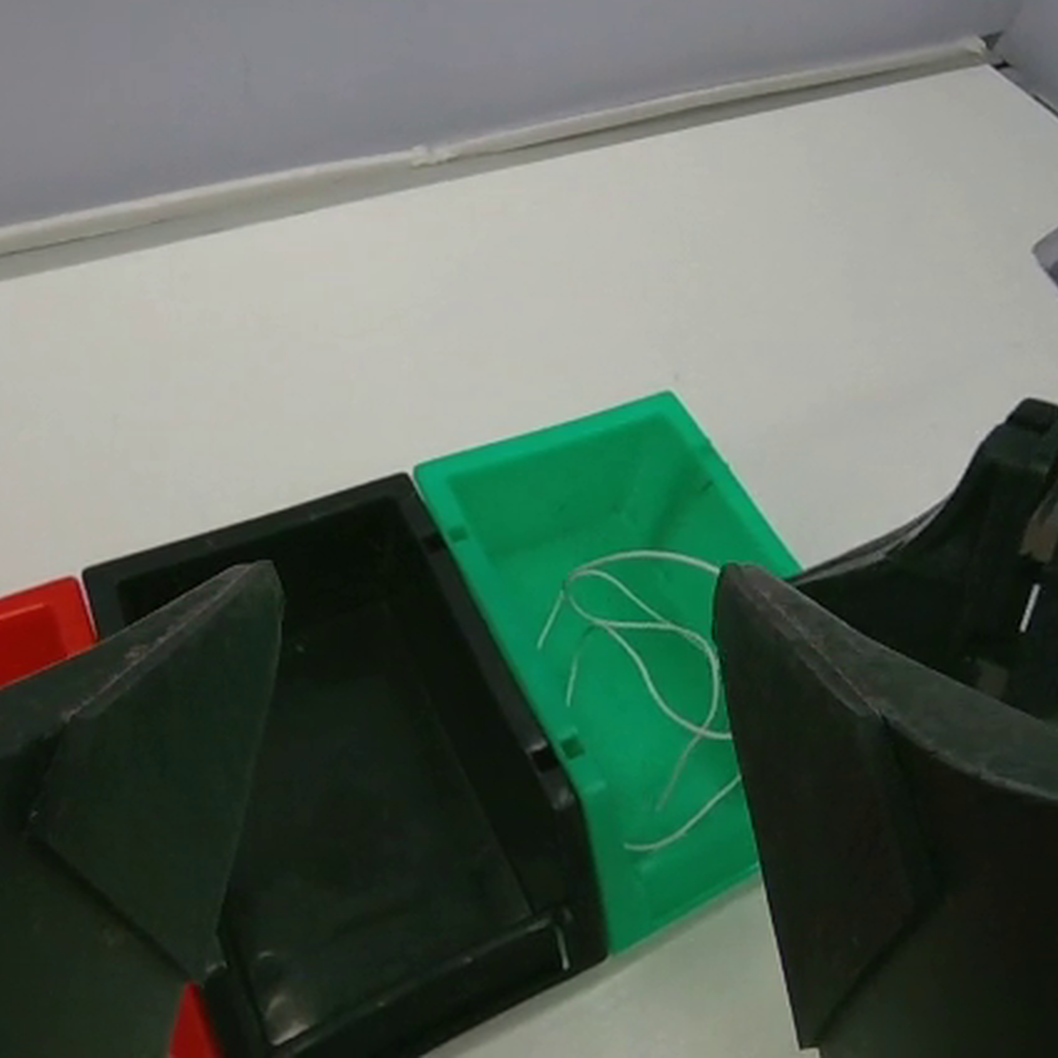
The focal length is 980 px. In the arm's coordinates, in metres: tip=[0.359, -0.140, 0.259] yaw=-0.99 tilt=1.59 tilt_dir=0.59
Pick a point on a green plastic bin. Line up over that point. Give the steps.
Green plastic bin: at (623, 479)
Spot straight below the gripper: (432, 972)
Gap right in the picture: about 0.070 m
Gap up in the picture: about 0.194 m
Picture right, in the arm's axes = (cos(yaw), sin(yaw)) = (cos(-0.99), sin(-0.99)) = (0.549, -0.836)
Picture up, in the arm's axes = (-sin(yaw), cos(yaw)) = (0.836, 0.549)
Move = gap right * picture right + gap up * picture up = 0.070 * (0.549, -0.836) + 0.194 * (0.836, 0.549) = (0.201, 0.048) m
Target = tip + move = (0.359, -0.140) + (0.201, 0.048) = (0.560, -0.092) m
Length of the move = sqrt(0.201^2 + 0.048^2) = 0.207 m
Lined up already (within 0.02 m)? 0.207 >= 0.02, so no
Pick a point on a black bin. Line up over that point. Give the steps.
Black bin: at (414, 894)
Spot straight below the gripper: (432, 972)
Gap right in the picture: about -0.009 m
Gap up in the picture: about 0.025 m
Picture right, in the arm's axes = (cos(yaw), sin(yaw)) = (cos(-0.99), sin(-0.99)) = (0.549, -0.836)
Picture up, in the arm's axes = (-sin(yaw), cos(yaw)) = (0.836, 0.549)
Move = gap right * picture right + gap up * picture up = -0.009 * (0.549, -0.836) + 0.025 * (0.836, 0.549) = (0.016, 0.021) m
Target = tip + move = (0.359, -0.140) + (0.016, 0.021) = (0.375, -0.119) m
Length of the move = sqrt(0.016^2 + 0.021^2) = 0.026 m
Lined up already (within 0.02 m)? 0.026 >= 0.02, so no
